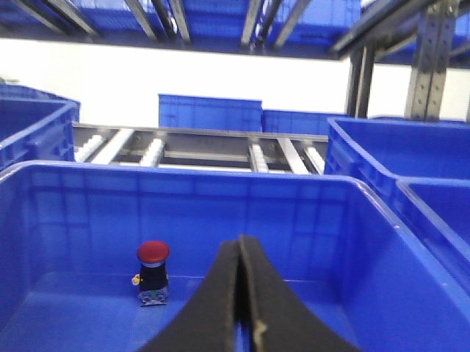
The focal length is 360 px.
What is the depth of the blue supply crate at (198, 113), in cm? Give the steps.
Real size ≈ 42.5 cm
Edges: (159, 110), (261, 117)
Size in pixels = √((261 − 159)² + (117 − 110)²) = 102 px
Depth = focal length × real size ÷ size in pixels = 360 × 42.5 ÷ 102 = 150.0 cm
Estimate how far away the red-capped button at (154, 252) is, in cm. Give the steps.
Real size ≈ 3.7 cm
Edges: (137, 252), (169, 252)
Size in pixels = 169 − 137 = 32 px
Depth = focal length × real size ÷ size in pixels = 360 × 3.7 ÷ 32 = 41.6 cm
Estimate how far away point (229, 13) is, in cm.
144.0
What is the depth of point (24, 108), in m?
0.727
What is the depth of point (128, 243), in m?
0.480
